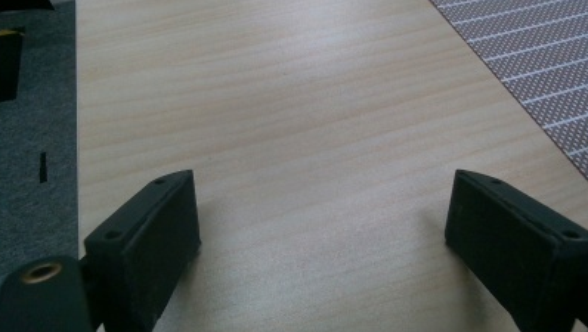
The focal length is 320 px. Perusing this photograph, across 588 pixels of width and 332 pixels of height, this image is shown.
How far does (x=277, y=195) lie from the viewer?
0.356 feet

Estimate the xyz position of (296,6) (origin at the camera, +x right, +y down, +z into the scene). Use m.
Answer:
(0.001, -0.079, 0.159)

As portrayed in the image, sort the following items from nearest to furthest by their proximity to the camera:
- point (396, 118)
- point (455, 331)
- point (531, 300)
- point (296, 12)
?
point (531, 300) → point (455, 331) → point (396, 118) → point (296, 12)

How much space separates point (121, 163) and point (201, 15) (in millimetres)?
85

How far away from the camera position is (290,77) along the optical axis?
0.444ft

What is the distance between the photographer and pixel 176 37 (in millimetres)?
148

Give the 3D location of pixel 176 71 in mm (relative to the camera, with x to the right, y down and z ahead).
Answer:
(-50, -41, 137)

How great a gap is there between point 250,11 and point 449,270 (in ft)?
0.465

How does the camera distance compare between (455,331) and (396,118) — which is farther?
(396,118)

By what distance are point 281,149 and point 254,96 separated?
0.028 metres

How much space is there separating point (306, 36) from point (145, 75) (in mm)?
74

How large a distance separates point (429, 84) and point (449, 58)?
0.020m

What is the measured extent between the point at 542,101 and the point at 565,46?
39 mm

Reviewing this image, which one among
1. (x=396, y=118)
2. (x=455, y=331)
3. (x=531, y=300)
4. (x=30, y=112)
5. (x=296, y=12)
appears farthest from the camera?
(x=30, y=112)

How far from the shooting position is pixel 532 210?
0.217ft

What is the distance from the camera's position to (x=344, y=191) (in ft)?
0.360

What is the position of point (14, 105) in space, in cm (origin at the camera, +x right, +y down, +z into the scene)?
(-89.9, -19.5, 101.5)

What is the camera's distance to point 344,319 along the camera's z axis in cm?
9.0

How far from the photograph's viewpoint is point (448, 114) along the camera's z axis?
12.7 cm

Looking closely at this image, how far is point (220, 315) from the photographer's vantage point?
0.090 meters

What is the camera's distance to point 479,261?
3.09 inches

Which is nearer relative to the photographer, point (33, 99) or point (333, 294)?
point (333, 294)

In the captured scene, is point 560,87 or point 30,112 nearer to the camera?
point 560,87
